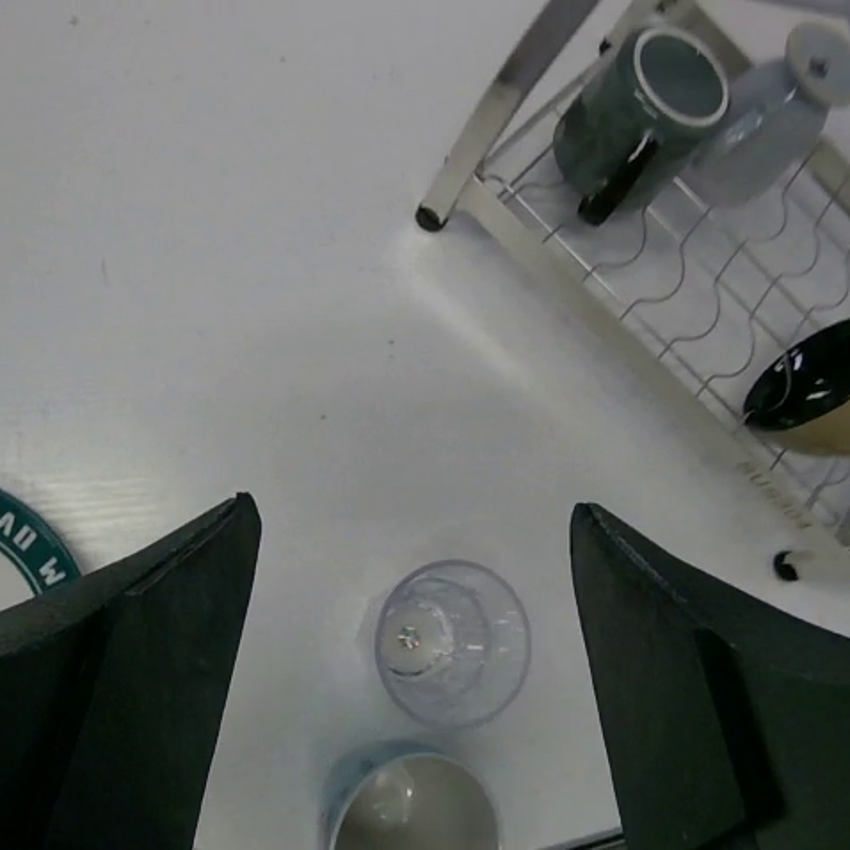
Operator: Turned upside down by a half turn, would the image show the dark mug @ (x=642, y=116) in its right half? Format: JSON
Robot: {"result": "no"}
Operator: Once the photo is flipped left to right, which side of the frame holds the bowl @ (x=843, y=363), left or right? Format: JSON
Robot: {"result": "left"}
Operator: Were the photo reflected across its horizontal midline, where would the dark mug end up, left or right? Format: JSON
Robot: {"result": "right"}
